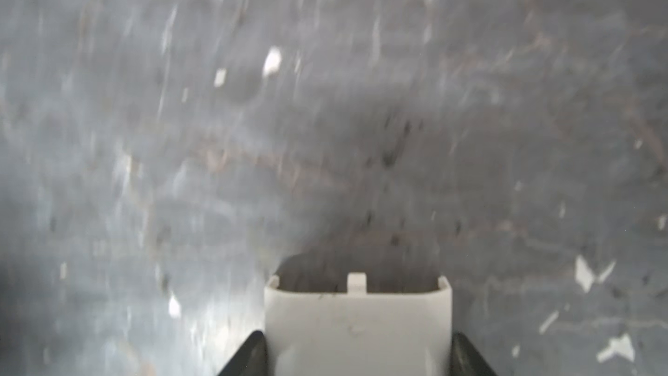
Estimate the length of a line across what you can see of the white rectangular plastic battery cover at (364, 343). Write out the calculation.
Actual span ≈ 4.9 cm
Opposite edges: (267, 342), (449, 345)
Span in pixels = √((449 - 267)² + (345 - 342)²) = 182 px
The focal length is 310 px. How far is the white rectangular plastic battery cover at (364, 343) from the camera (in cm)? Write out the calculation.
Depth = focal length × actual span / span in pixels = 310 × 4.9 / 182 = 8.3 cm
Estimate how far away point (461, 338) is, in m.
0.088
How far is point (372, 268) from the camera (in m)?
0.096
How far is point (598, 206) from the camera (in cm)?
9.3
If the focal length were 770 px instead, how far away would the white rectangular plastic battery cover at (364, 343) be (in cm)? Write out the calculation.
Depth = focal length × actual span / span in pixels = 770 × 4.9 / 182 = 20.7 cm
